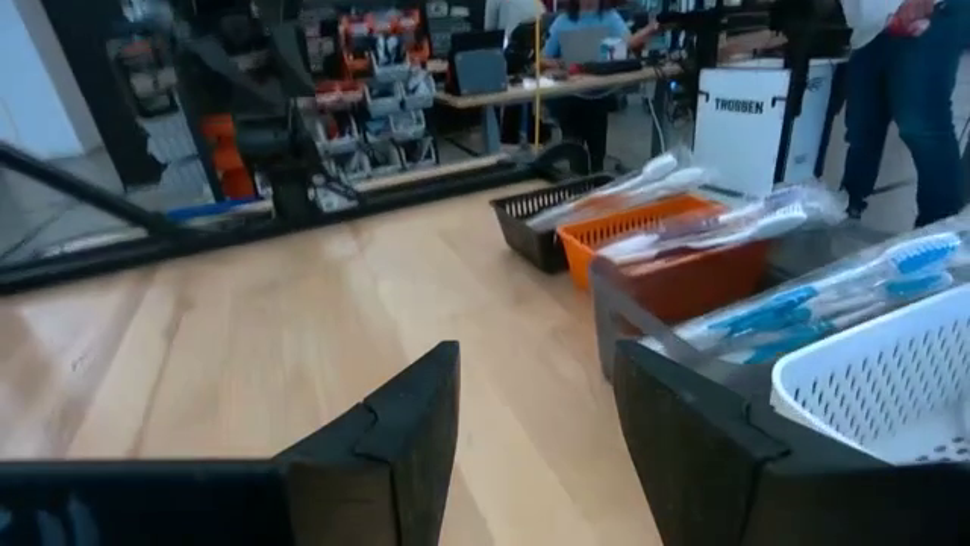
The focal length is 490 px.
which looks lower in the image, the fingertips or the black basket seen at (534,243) The fingertips are lower in the image.
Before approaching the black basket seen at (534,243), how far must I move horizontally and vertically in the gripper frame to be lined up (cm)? It's 3.4 cm right and 8.3 cm down.
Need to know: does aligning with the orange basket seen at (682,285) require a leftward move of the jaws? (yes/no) No.
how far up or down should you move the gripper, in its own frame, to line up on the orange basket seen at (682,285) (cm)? Shift 8.2 cm down.
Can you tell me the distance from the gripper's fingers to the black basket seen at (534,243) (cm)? Estimated at 37.1 cm.
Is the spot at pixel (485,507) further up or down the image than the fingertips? In the image, the spot at pixel (485,507) appears further down.
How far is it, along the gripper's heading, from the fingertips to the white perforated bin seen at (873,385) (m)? 0.117 m.
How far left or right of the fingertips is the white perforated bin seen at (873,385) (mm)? Looks like 187 mm right.
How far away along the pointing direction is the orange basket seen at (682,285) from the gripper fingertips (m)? Roughly 0.248 m.
